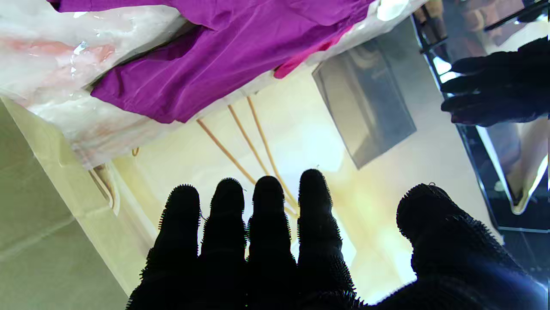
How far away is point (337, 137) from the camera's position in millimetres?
803

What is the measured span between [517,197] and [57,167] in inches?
79.53

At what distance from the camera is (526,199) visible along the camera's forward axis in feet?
4.377

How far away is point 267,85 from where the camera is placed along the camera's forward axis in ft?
2.223

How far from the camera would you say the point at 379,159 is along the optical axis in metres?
0.869

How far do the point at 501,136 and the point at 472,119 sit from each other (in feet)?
5.352

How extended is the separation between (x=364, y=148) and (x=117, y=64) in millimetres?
789

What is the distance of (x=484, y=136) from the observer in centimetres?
130.2

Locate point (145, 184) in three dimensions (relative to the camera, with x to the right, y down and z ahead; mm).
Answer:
(-305, 63, 569)

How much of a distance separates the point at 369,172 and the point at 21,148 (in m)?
0.869

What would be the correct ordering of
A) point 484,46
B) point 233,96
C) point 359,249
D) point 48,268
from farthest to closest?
point 484,46
point 359,249
point 233,96
point 48,268

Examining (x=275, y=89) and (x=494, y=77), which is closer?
(x=494, y=77)

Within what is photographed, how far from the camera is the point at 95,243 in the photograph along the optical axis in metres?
0.196

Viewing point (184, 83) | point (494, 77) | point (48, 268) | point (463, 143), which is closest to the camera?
point (48, 268)

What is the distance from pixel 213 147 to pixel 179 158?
0.308 feet

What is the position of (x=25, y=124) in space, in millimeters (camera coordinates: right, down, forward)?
(-204, -28, 191)

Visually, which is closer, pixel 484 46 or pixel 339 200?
pixel 339 200

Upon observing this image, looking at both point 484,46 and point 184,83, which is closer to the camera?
point 184,83

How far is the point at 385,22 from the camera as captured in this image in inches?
27.85

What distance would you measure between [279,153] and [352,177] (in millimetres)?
287

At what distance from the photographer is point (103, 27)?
0.576 feet

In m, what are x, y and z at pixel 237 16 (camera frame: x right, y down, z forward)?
(-0.036, -0.152, 0.252)

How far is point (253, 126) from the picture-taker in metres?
0.697
